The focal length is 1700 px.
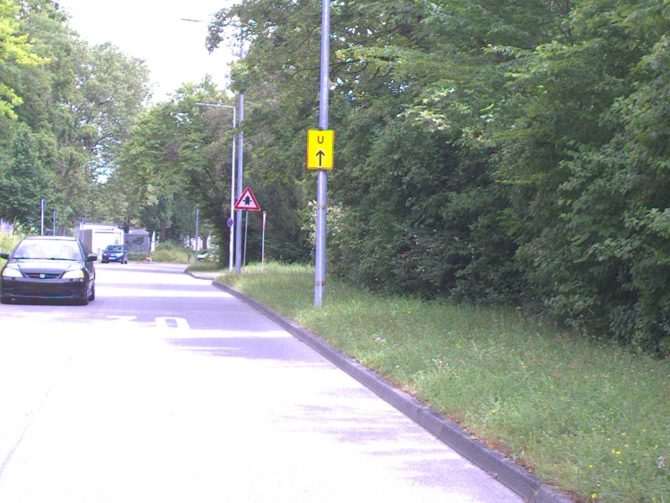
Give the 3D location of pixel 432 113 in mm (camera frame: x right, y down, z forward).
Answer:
(1449, -2030, 25247)

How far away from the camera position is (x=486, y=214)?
26078mm

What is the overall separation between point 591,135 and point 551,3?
3.43m

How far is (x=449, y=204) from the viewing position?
26.5 meters

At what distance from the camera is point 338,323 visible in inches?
922

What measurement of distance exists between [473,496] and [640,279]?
9422 mm

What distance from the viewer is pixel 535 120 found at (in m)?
19.5

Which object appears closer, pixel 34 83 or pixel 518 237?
pixel 518 237

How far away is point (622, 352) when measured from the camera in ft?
53.9

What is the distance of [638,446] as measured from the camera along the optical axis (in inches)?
384

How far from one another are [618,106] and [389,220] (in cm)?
1001

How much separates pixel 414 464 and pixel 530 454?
93cm

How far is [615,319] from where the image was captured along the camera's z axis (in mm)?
18908

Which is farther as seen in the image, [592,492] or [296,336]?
[296,336]

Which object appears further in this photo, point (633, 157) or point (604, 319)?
point (604, 319)

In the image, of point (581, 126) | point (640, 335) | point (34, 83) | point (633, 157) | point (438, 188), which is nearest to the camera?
point (633, 157)

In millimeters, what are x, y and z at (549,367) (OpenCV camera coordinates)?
(1794, 965, 14238)

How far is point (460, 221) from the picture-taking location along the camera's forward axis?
2662 centimetres

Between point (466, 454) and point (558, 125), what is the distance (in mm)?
8176

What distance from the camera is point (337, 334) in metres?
22.1

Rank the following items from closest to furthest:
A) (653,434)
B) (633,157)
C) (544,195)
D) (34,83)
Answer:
1. (653,434)
2. (633,157)
3. (544,195)
4. (34,83)

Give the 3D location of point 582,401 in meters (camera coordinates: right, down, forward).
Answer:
(1.69, 1.01, 11.58)

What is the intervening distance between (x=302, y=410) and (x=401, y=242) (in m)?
14.0
